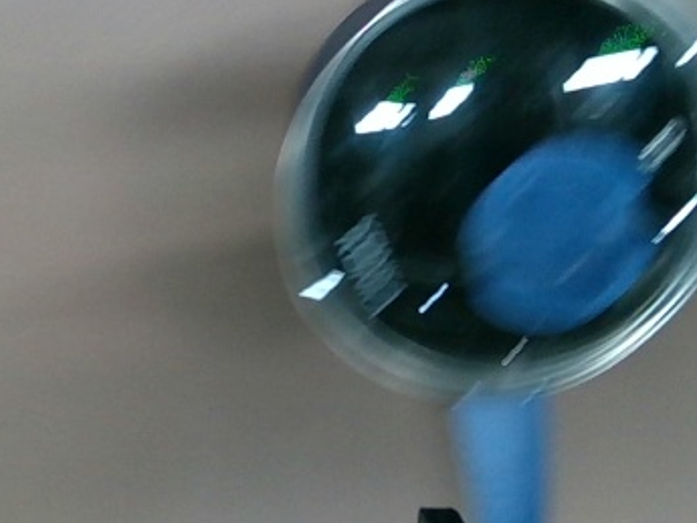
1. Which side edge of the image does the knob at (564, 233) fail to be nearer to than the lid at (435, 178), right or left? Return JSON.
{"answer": "left"}
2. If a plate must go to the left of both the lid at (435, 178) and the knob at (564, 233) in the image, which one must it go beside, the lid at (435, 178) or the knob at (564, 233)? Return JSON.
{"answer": "the lid"}
